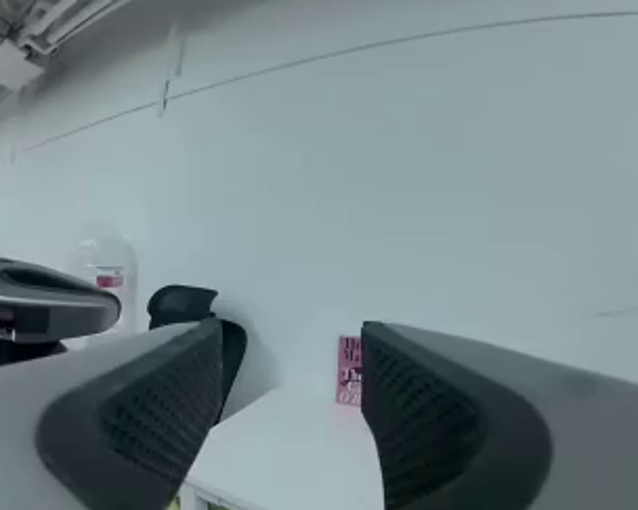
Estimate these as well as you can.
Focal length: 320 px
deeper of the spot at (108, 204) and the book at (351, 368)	the spot at (108, 204)
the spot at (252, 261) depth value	130 centimetres
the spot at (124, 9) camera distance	186 centimetres
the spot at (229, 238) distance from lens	135 centimetres
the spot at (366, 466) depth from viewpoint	102 centimetres
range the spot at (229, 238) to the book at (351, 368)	72 centimetres
